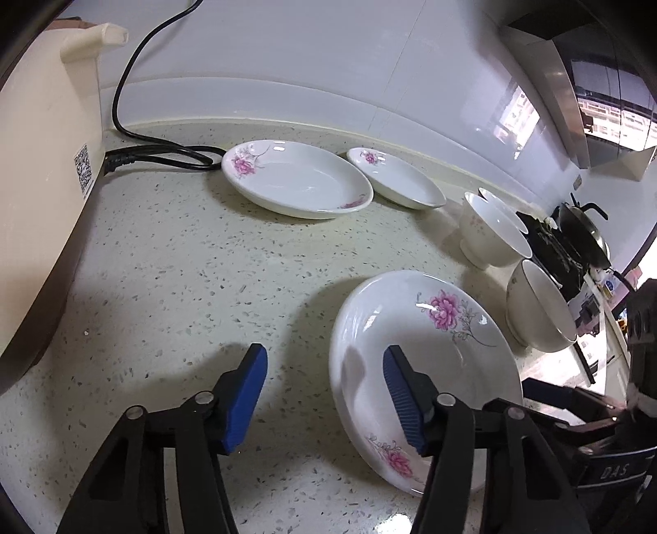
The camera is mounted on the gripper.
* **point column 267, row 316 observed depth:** 0.146 metres.
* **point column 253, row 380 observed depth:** 0.095 metres.
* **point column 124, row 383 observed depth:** 0.091 metres.
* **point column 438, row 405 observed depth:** 0.070 metres.
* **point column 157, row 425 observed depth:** 0.060 metres.
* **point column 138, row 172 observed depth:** 0.197 metres.
